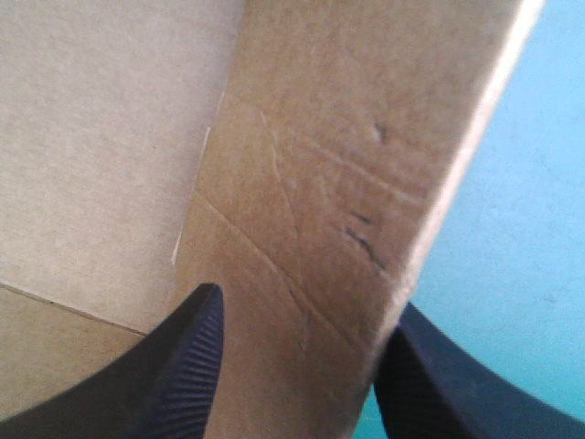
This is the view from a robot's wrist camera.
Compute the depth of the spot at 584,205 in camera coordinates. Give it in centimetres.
18.8 cm

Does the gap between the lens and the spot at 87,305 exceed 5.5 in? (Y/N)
Y

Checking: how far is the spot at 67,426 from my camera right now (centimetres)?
6.0 cm

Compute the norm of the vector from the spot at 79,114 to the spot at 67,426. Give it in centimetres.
16.3 cm

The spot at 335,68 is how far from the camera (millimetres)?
114 mm

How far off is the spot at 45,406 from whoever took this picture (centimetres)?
6.6 cm

